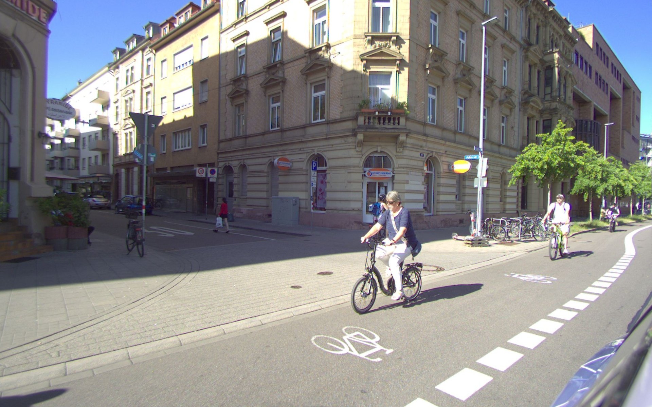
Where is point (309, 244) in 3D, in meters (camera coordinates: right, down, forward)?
(-0.41, 1.47, 11.62)

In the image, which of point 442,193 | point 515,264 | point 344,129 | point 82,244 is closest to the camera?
point 515,264

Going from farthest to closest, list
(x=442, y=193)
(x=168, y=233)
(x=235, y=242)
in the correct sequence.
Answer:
(x=442, y=193) → (x=168, y=233) → (x=235, y=242)

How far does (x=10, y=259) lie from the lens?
7.36 m

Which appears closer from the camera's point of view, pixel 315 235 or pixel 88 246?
pixel 88 246

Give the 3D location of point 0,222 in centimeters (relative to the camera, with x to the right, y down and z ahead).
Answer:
(-784, 54, 822)

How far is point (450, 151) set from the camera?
60.8 feet

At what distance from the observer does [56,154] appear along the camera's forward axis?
52057 millimetres

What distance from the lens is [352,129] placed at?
16.2 metres

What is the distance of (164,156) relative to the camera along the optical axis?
29595mm

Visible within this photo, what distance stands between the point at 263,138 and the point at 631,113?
211 ft

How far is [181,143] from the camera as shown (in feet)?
96.6

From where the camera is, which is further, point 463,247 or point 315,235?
point 315,235

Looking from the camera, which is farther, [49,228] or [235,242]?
[235,242]

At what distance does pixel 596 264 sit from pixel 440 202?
388 inches

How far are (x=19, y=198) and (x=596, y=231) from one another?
26.5 meters

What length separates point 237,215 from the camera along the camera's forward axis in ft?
72.6

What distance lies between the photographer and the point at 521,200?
81.4 ft

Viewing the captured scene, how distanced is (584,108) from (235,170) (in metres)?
40.4

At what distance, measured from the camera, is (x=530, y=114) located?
2602 centimetres

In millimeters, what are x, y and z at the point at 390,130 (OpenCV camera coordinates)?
(3119, -3031, 15251)

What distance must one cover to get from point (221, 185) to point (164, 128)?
33.6ft

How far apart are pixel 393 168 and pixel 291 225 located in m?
5.96
